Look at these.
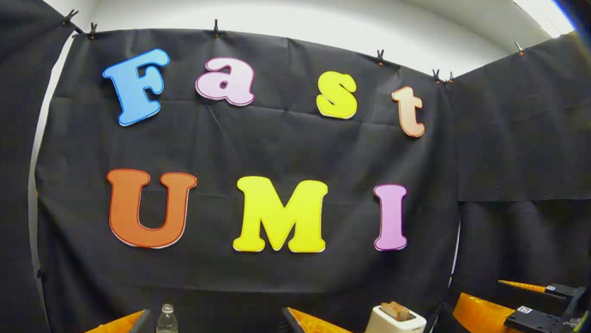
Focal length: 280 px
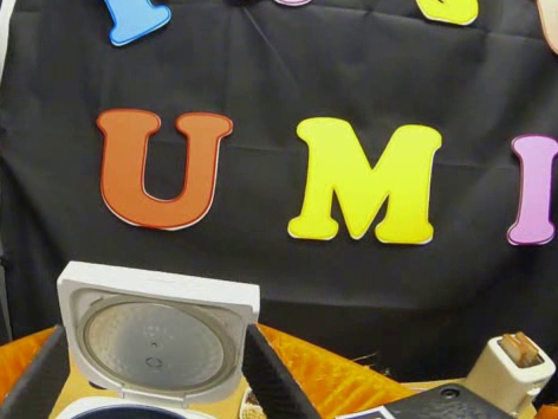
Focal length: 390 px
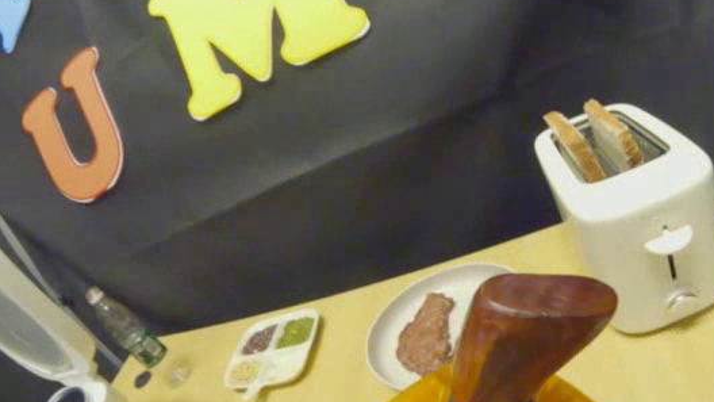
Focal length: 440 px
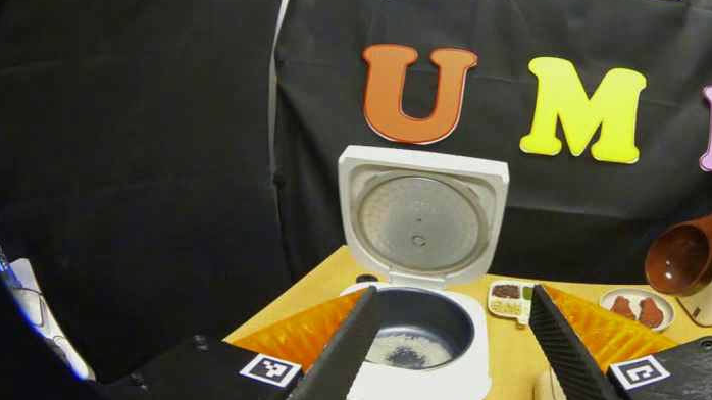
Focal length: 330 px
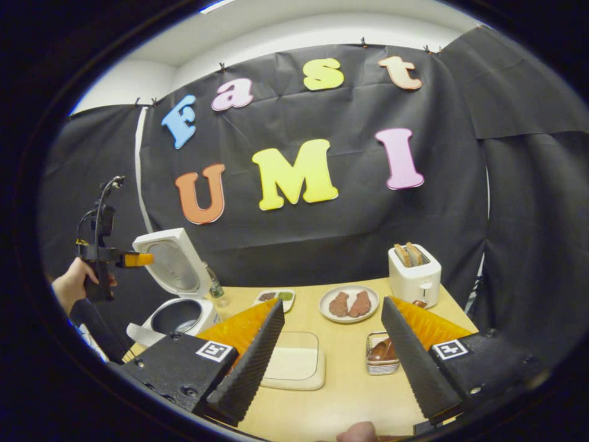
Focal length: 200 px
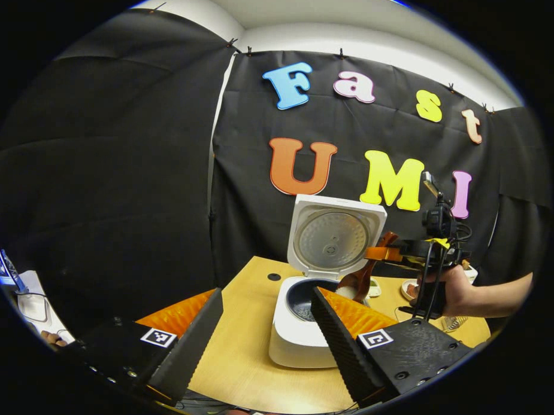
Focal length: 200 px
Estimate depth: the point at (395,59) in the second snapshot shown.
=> The distance between the camera and the point at (395,59) in the second snapshot shown comes out to 737 mm.
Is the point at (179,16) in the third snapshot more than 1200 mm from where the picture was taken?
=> no
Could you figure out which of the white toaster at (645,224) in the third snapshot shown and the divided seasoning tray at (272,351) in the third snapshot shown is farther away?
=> Given the white toaster at (645,224) in the third snapshot shown and the divided seasoning tray at (272,351) in the third snapshot shown, the farther one from the lens is the divided seasoning tray.
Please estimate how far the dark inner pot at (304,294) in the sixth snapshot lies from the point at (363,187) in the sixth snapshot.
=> The actual distance between the dark inner pot at (304,294) in the sixth snapshot and the point at (363,187) in the sixth snapshot is close to 602 mm.
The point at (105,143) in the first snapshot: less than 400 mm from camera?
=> no
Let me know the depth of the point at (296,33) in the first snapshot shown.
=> The point at (296,33) in the first snapshot shown is at a depth of 1114 mm.
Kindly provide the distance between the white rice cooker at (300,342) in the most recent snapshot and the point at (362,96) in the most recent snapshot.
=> From the white rice cooker at (300,342) in the most recent snapshot to the point at (362,96) in the most recent snapshot it is 1055 mm.
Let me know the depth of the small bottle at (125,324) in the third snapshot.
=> The small bottle at (125,324) in the third snapshot is at a depth of 614 mm.
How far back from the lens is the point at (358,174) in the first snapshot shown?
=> Seen from the camera, the point at (358,174) in the first snapshot shown lies at a depth of 1009 mm.
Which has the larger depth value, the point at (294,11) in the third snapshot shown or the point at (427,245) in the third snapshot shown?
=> Of the point at (294,11) in the third snapshot shown and the point at (427,245) in the third snapshot shown, the camera is farther from the point at (427,245) in the third snapshot shown.
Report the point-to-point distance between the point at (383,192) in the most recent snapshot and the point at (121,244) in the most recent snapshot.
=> As the crow flies, the point at (383,192) in the most recent snapshot to the point at (121,244) in the most recent snapshot is 1102 mm.
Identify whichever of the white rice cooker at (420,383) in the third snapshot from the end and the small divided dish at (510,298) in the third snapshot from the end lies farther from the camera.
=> Of the two, the white rice cooker at (420,383) in the third snapshot from the end and the small divided dish at (510,298) in the third snapshot from the end, the farther is the small divided dish.
